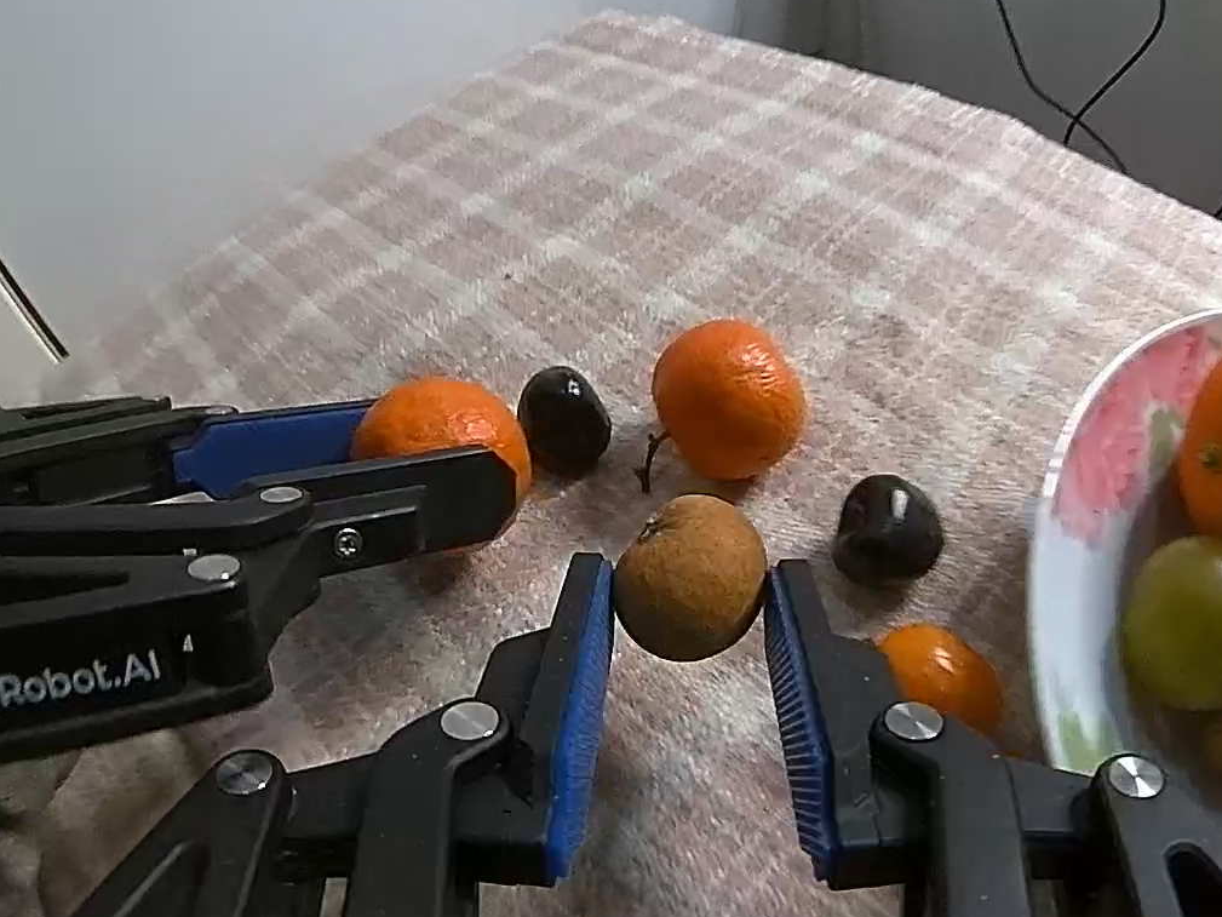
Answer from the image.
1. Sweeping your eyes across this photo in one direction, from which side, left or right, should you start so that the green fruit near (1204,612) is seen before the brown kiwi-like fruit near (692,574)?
right
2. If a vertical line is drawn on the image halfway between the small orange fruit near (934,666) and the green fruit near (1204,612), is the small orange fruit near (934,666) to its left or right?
left
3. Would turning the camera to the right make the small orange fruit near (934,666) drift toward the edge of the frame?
no
